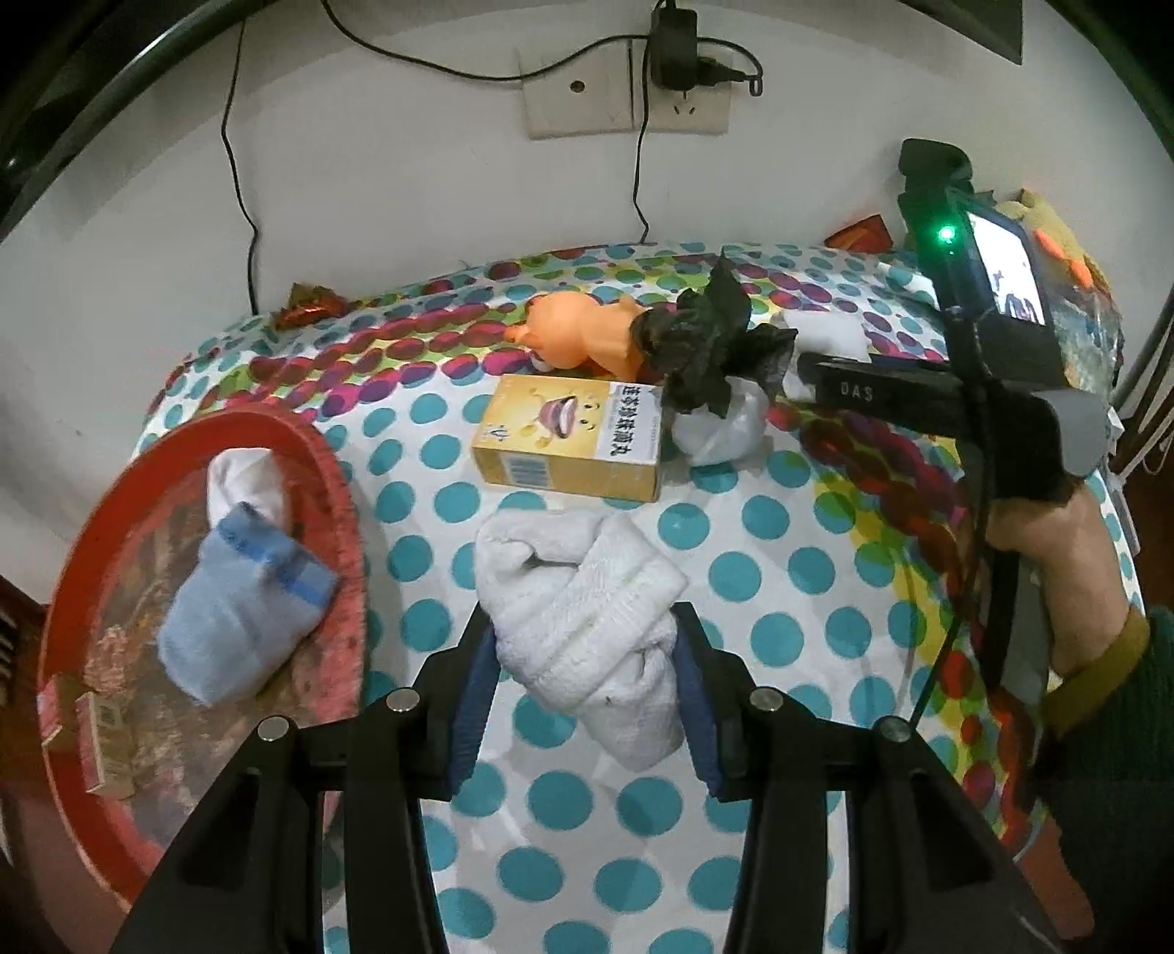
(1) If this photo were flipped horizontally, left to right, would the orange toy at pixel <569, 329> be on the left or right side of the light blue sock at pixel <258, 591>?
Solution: left
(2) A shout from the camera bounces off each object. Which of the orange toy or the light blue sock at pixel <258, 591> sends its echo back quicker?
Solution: the light blue sock
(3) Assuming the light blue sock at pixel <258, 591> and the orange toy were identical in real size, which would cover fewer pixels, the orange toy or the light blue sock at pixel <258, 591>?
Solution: the orange toy
